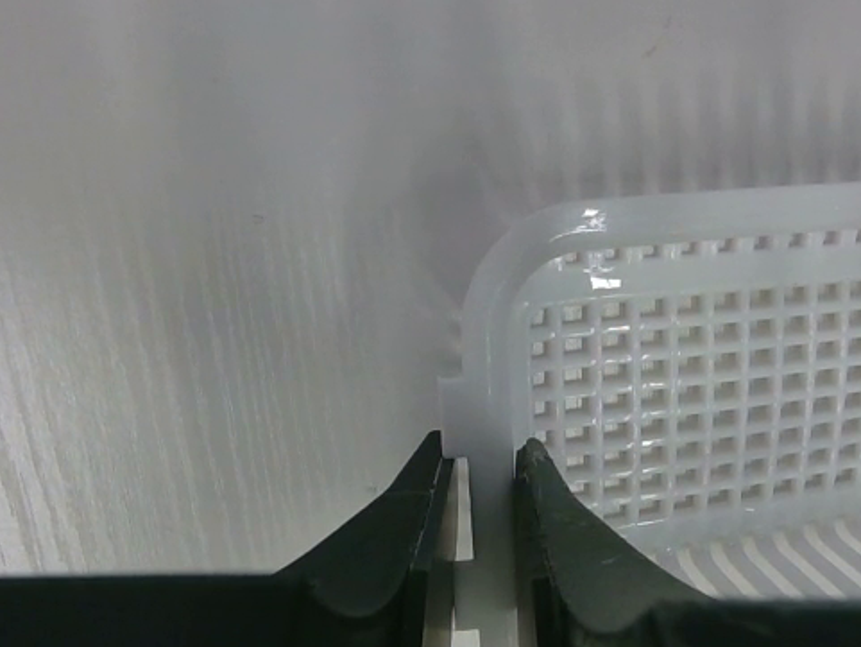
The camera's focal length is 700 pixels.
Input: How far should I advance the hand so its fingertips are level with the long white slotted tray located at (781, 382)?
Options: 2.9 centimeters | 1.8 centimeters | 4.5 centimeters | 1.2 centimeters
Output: 2.9 centimeters
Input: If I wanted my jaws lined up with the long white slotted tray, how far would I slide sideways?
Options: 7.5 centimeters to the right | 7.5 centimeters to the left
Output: 7.5 centimeters to the right
